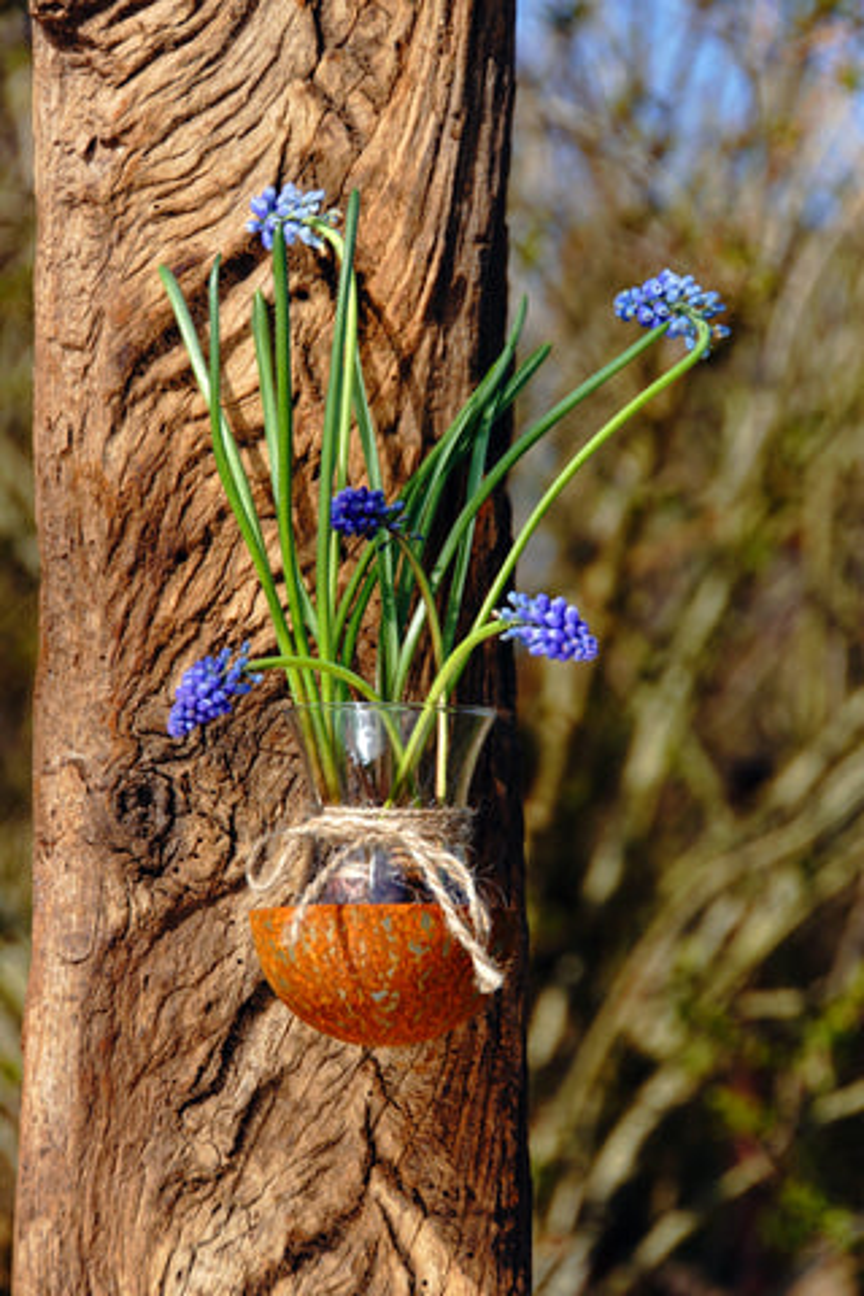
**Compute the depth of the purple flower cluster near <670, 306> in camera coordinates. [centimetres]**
66.1

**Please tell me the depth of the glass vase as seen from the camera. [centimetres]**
60.7

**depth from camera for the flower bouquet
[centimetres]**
66.8

